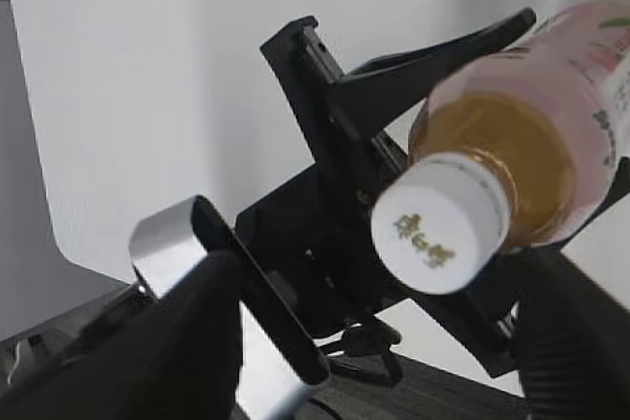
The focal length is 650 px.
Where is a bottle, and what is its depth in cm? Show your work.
Pixel: (556, 123)
Opposite edges: (472, 62), (570, 237)
Apparent span = sqrt((570 - 472)^2 + (237 - 62)^2) = 201 px
Real span: about 5.2 cm
Distance = focal length * real span / apparent span = 650 * 5.2 / 201 = 16.8 cm
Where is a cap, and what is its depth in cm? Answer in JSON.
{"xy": [437, 225], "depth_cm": 12.8}
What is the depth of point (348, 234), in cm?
21.7
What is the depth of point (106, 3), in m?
0.56
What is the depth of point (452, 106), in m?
0.16
